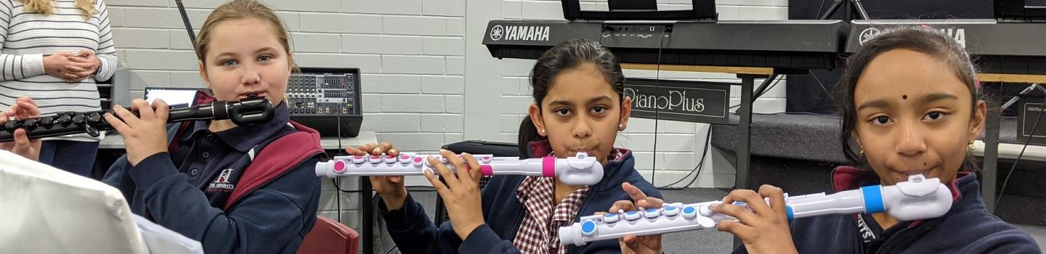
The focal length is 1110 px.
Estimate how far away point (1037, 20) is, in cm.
221.9
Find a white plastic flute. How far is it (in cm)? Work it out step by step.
Position in the image: (801, 206)
Opposite edges: (560, 231), (949, 194)
Span in pixels = sqrt((949 - 560)**2 + (231 - 194)**2) = 391 px
Real span ~ 52.4 cm
Depth = focal length * real span / span in pixels = 1110 * 52.4 / 391 = 148.8 cm
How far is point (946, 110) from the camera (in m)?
1.472
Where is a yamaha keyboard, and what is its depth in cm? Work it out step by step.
Position in the image: (684, 42)
Opposite edges: (484, 39), (841, 45)
Span in pixels = sqrt((841 - 484)**2 + (45 - 39)**2) = 357 px
Real span ~ 80.7 cm
Depth = focal length * real span / span in pixels = 1110 * 80.7 / 357 = 250.9 cm
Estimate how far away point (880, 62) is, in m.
1.526
